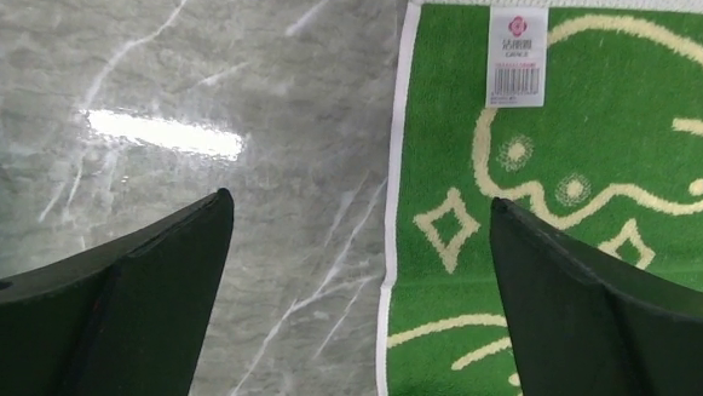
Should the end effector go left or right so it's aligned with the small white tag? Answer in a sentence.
Aligning the TCP with the small white tag requires a shift to the right.

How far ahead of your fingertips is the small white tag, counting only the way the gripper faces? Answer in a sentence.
Along the tool axis, the small white tag sits beyond the tool tip by 4.5in.

